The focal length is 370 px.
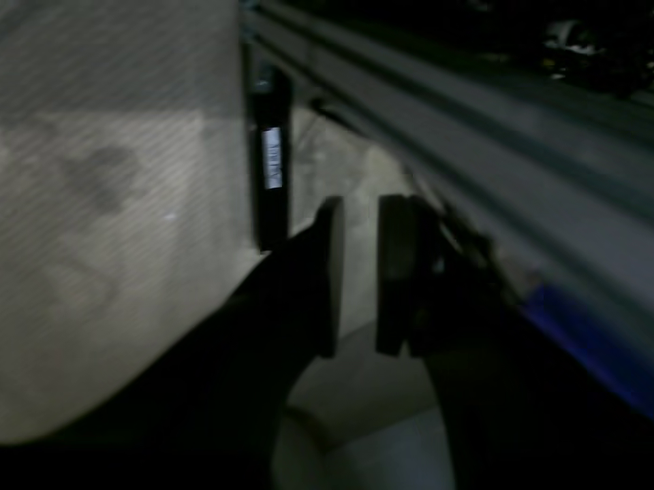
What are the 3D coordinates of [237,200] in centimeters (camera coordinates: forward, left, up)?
(65.2, 14.7, 7.5)

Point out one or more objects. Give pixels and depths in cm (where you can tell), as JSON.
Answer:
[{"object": "aluminium rail", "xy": [546, 171]}, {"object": "black labelled post", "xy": [272, 163], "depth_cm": 58.3}]

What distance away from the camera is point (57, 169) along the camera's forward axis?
1.795 ft

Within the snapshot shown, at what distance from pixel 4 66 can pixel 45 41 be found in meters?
0.055

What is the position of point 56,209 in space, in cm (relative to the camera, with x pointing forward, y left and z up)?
(57.4, 37.6, 5.0)

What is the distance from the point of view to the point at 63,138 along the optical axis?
1.739 feet

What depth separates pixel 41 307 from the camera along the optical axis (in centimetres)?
63.7

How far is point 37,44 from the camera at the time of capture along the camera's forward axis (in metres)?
0.469

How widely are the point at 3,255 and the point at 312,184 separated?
1.475 feet

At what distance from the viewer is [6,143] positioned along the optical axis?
0.516m

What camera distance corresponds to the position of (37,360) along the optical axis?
676 mm

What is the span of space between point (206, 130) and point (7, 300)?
393mm

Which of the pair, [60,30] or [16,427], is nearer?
[60,30]

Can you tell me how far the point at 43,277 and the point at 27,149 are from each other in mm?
198

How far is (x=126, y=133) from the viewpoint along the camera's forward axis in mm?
548

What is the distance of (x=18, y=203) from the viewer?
557 mm
